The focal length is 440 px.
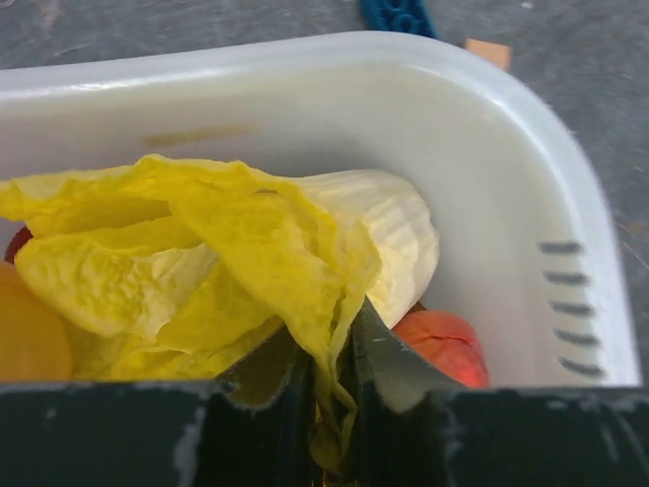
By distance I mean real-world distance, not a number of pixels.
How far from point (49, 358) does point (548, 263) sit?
170 mm

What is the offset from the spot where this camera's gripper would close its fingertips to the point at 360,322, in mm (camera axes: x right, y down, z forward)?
(6, 1, -39)

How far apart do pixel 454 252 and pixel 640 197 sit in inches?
8.69

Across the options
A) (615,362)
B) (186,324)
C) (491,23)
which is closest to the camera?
(186,324)

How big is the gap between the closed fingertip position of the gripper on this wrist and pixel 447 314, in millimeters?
78

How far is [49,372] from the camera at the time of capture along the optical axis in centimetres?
13.0

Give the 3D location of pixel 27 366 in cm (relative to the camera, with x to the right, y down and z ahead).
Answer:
(-8.3, 3.5, 12.4)

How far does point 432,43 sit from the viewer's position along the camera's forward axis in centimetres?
14.9

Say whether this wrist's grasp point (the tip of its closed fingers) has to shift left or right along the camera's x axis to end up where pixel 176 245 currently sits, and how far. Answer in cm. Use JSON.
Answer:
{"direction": "left", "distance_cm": 4.8}

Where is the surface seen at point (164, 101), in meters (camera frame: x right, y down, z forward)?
(-0.052, -0.047, 0.146)

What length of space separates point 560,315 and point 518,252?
2.8 centimetres

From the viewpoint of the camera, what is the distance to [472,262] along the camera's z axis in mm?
194

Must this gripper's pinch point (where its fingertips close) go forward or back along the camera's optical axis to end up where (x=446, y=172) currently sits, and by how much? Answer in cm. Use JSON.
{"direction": "forward", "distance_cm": 2.7}

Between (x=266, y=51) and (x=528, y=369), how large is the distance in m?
0.164

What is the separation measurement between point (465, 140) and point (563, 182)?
0.037m

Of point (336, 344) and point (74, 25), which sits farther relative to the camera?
point (74, 25)

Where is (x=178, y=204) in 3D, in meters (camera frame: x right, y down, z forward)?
(-0.040, -0.011, 0.123)

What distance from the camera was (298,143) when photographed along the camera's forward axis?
6.96 inches

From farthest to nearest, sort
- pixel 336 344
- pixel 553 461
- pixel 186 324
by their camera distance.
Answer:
pixel 186 324, pixel 336 344, pixel 553 461

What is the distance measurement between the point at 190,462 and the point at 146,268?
0.362 ft

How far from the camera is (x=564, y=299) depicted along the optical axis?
15.9 cm

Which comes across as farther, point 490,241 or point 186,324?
point 490,241

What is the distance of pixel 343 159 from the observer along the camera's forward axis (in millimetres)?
191

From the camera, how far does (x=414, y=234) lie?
0.582 ft

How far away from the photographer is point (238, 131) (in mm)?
165

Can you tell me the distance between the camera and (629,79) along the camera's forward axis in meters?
0.318

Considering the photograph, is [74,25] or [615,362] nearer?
[615,362]
